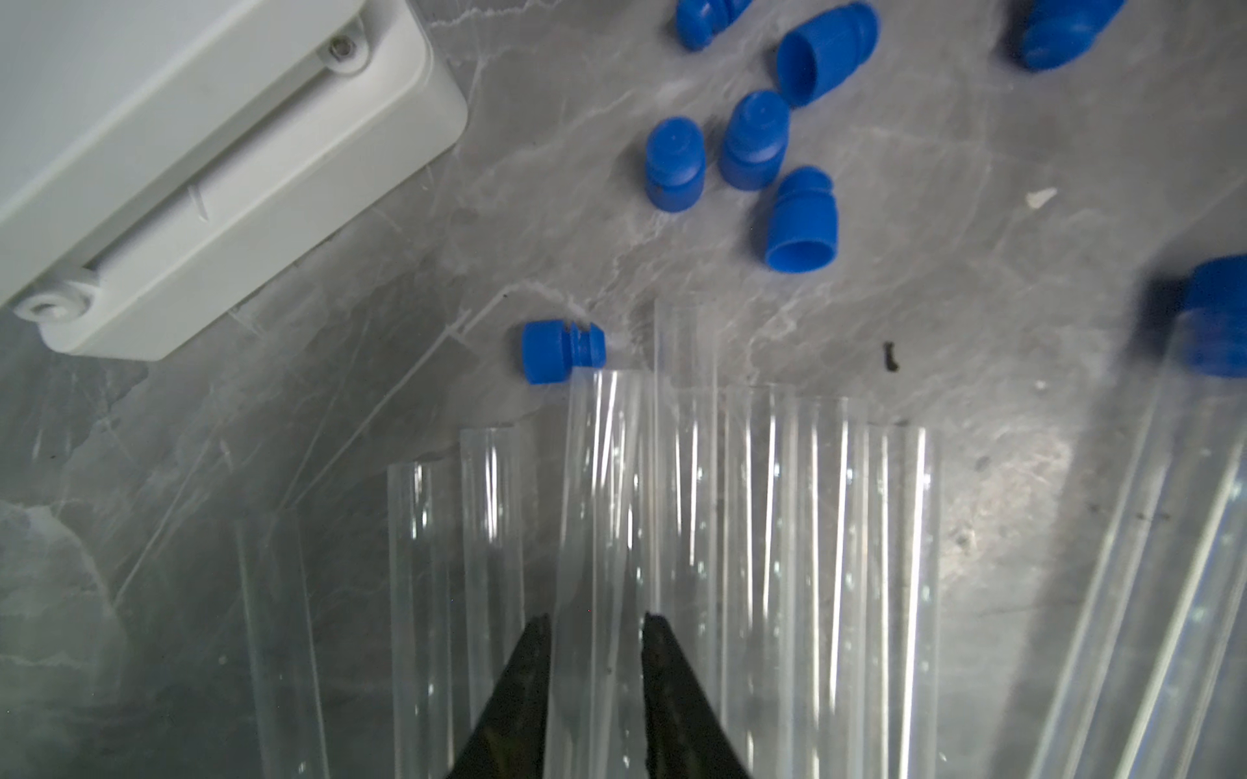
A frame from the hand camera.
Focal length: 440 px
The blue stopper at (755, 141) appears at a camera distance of 0.10 m.
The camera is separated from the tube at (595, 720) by 0.11 m.
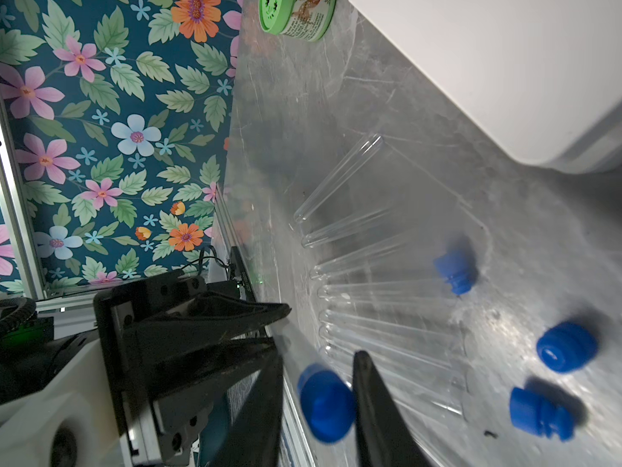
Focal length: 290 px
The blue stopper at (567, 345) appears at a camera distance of 0.11 m.
